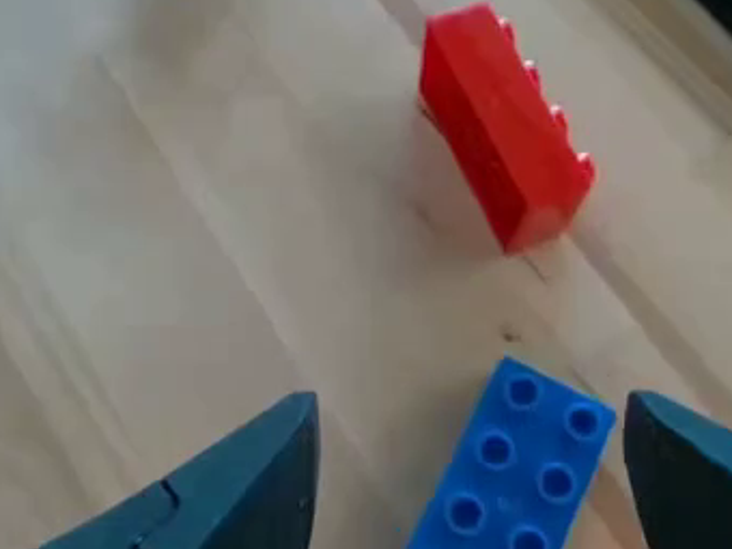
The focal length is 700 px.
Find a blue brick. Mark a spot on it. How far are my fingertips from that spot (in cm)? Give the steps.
Where the fingertips would meet: pixel (479, 422), depth: about 10.9 cm
Blue brick: pixel (502, 504), depth: about 16.5 cm
Forward = object depth - fingertip depth = 16.5 - 10.9 = 5.6 cm
Right of the fingertips: about 1.1 cm
Down from the fingertips: about 2.9 cm
Straight-line distance = sqrt(forward^2 + right^2 + down^2) = sqrt(5.6^2 + 1.1^2 + 2.9^2) = 6.4 cm
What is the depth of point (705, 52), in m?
0.249
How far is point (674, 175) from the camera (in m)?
0.231
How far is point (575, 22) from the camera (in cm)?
24.9
